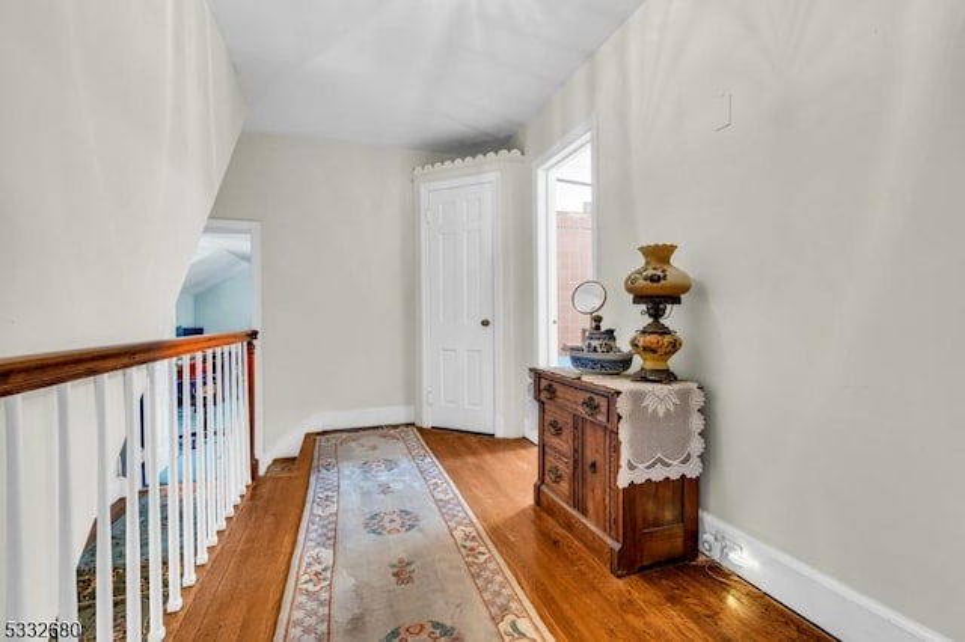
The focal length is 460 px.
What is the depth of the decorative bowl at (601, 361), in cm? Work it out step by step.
Edge pixels: (569, 360), (632, 363)
Physical span ≈ 28.2 cm
Apparent span = sqrt((632 - 569)^2 + (363 - 360)^2) = 63 px
Depth = focal length * physical span / apparent span = 460 * 28.2 / 63 = 205.9 cm
